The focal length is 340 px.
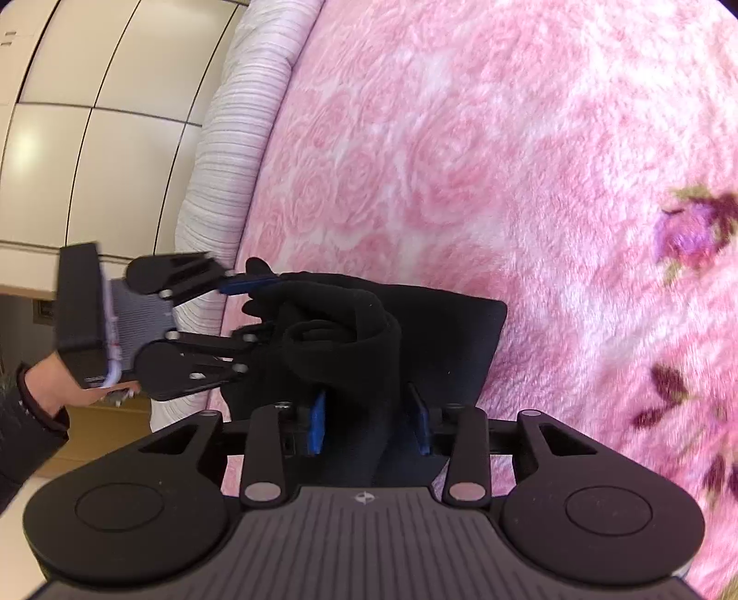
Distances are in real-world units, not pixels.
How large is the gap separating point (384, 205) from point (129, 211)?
1.973 metres

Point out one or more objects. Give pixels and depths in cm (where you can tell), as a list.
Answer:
- dark sleeve (25, 438)
- pink blanket (461, 139): 23.4 cm
- striped pale quilt roll (231, 162): 67.4 cm

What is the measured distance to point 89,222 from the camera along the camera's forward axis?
1.496 meters

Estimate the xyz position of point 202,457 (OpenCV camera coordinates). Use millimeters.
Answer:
(-37, 33, 67)

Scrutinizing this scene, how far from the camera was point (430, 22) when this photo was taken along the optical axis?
274mm

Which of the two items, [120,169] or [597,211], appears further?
[120,169]

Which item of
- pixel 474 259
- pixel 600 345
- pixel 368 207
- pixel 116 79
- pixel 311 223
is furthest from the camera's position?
pixel 116 79

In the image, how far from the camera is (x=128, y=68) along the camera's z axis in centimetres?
124.8

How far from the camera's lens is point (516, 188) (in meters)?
0.189

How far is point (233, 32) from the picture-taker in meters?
1.444

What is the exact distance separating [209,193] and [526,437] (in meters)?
0.807

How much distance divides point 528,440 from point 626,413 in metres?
0.088

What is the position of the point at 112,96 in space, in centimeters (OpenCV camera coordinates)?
(-144.4, -123.9, 127.4)

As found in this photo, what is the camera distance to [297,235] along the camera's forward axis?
1.572 feet

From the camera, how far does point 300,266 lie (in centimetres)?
45.4

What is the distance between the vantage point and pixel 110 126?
134.5 centimetres

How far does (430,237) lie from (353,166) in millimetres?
174

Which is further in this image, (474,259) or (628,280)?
(474,259)
